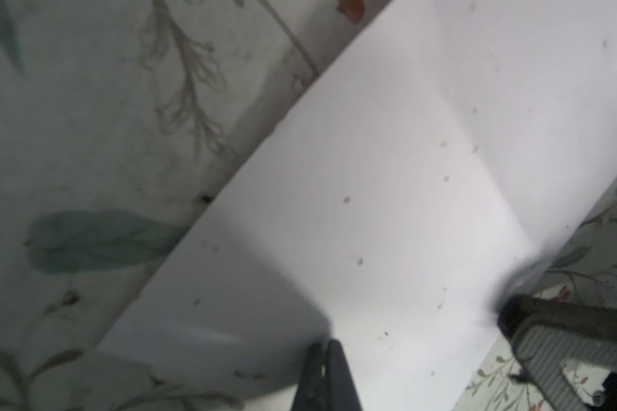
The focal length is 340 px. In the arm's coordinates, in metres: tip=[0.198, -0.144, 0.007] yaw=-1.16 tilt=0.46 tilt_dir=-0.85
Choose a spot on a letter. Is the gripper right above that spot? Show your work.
Letter: at (440, 159)
Going straight down, the gripper lands at: (315, 355)
Error right in the picture ≈ 0.036 m
Error up in the picture ≈ 0.052 m
Picture right, in the arm's axes = (cos(yaw), sin(yaw)) = (cos(-1.16), sin(-1.16)) = (0.399, -0.917)
Picture up, in the arm's axes = (-sin(yaw), cos(yaw)) = (0.917, 0.399)
Move = error right × picture right + error up × picture up = 0.036 × (0.399, -0.917) + 0.052 × (0.917, 0.399) = (0.062, -0.012) m
Goal = tip + move = (0.198, -0.144) + (0.062, -0.012) = (0.260, -0.156) m
Distance to move = √(0.062² + (-0.012)²) = 0.063 m
Lined up (within 0.02 m)? 0.063 ≥ 0.02, so no
